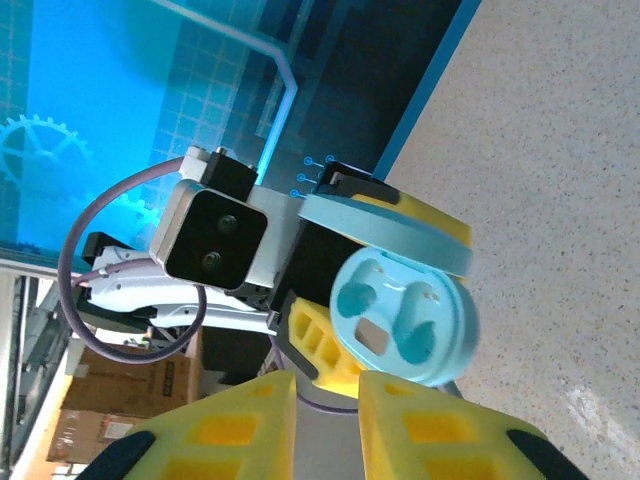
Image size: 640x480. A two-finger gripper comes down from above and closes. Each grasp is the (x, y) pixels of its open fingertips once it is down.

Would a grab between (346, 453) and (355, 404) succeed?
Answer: No

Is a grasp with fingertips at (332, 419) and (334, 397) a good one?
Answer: Yes

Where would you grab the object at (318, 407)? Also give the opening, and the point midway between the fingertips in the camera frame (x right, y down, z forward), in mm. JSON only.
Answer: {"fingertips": [[330, 419], [333, 396]], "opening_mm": 29, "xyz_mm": [13, 208, 494]}

